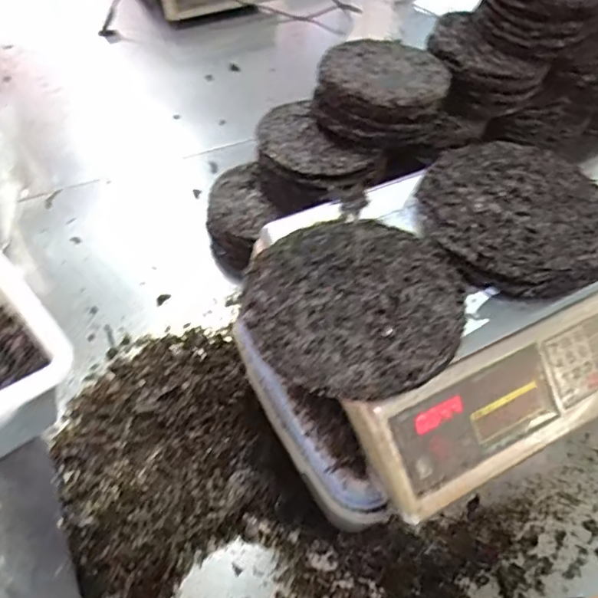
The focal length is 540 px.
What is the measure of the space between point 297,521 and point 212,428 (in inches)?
6.28

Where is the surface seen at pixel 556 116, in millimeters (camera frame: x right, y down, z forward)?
(496, -351, 1049)

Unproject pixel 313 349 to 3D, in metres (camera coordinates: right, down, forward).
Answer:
(0.013, 0.045, 0.481)

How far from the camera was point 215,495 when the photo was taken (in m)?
0.662

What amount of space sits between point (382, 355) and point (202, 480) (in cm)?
33.4

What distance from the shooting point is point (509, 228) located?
572mm

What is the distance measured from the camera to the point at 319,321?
1.640 feet

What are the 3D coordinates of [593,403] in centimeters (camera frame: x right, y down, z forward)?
(31.3, 11.1, 57.9)

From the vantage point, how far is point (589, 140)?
1196 mm

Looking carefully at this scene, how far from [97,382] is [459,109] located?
74.2 cm

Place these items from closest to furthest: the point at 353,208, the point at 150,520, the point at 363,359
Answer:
the point at 363,359
the point at 353,208
the point at 150,520

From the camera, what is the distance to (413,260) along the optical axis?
21.52 inches

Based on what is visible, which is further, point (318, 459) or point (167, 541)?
point (167, 541)

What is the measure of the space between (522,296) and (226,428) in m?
0.401

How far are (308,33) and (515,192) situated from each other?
40.31 inches

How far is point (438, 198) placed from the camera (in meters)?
0.589

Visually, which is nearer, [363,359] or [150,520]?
[363,359]

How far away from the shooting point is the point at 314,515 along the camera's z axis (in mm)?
670

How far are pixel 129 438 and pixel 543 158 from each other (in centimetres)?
62.9

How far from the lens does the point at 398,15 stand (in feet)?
5.130

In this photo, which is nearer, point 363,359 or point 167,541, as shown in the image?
point 363,359

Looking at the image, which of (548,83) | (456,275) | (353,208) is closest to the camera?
(456,275)

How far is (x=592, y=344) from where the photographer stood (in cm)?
57.8
